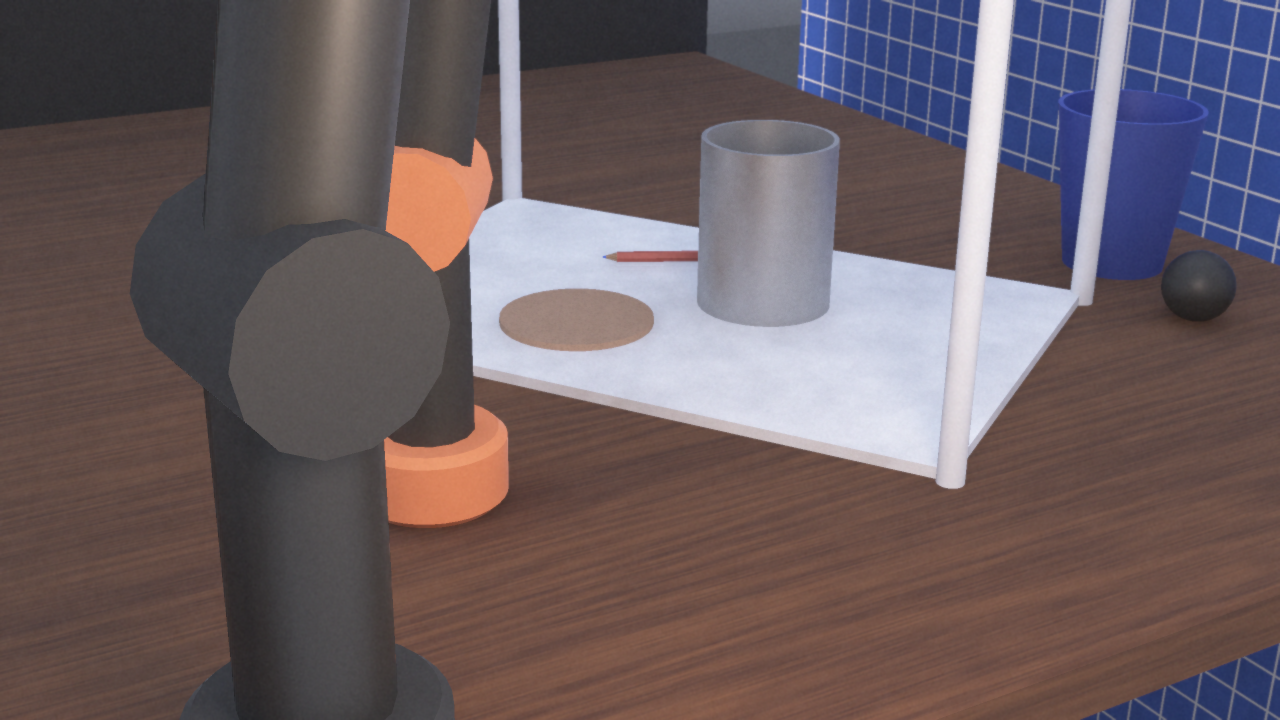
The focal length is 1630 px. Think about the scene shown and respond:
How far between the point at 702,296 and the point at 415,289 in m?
0.502

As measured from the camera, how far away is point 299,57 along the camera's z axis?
44.6 cm

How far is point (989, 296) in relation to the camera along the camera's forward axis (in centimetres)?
99.7

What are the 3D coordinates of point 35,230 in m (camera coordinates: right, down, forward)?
(-0.412, -0.088, 1.109)

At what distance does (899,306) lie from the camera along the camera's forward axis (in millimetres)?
979

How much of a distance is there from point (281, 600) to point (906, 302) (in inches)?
22.21

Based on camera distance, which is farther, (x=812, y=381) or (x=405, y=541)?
(x=812, y=381)

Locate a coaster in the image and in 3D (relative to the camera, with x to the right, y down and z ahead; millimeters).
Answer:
(576,319), at (-37, -23, 942)

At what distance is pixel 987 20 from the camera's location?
2.261 feet

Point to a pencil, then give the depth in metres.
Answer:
[653,256], 1.043 metres

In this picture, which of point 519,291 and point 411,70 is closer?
point 411,70

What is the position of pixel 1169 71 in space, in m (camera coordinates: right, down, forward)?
(0.426, -0.232, 1.309)

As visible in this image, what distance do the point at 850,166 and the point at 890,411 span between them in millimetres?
475

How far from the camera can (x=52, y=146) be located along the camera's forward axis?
1303 millimetres

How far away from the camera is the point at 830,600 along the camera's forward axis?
2.229 feet

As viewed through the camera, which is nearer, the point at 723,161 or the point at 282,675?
the point at 282,675

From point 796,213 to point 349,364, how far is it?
0.491m

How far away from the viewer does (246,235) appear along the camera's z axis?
18.18 inches

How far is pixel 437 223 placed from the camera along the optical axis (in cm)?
67.8
